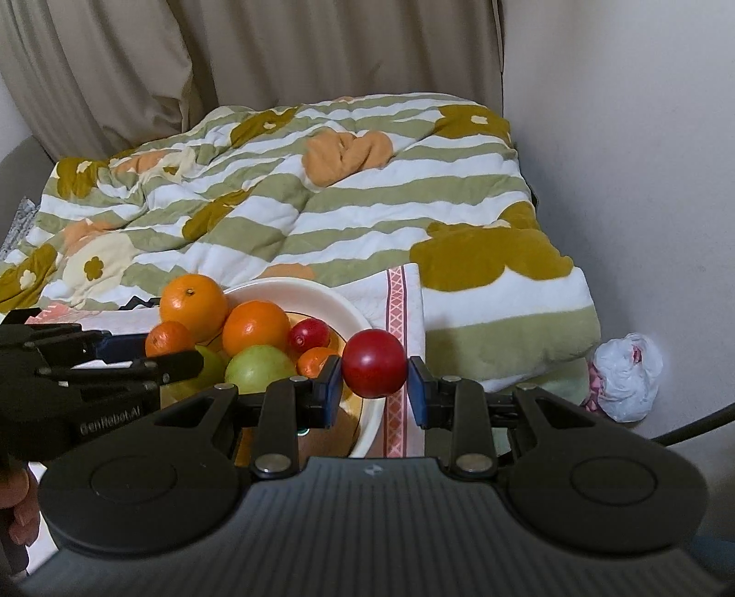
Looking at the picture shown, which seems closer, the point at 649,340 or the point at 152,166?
the point at 649,340

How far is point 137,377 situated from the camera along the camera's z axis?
135 millimetres

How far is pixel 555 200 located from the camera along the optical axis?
81.6 centimetres

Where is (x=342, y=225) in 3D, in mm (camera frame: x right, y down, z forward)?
(-57, -112, 664)

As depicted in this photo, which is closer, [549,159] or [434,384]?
[434,384]

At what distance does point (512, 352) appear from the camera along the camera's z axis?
383 mm

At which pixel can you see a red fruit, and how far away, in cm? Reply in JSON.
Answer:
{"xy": [375, 362], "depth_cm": 13.2}

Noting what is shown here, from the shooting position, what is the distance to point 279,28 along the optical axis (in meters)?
0.957

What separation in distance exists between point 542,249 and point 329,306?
301 millimetres

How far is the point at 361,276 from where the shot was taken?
50.2 centimetres

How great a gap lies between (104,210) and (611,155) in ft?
4.398

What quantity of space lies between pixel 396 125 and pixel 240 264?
1.766 feet

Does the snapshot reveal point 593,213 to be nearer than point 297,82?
Yes

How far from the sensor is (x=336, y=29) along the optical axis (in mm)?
961

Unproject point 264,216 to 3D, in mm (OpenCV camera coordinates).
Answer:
(-214, -131, 655)

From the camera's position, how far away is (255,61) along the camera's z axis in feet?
3.492

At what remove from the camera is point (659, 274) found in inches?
16.74

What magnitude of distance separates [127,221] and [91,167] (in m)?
0.344
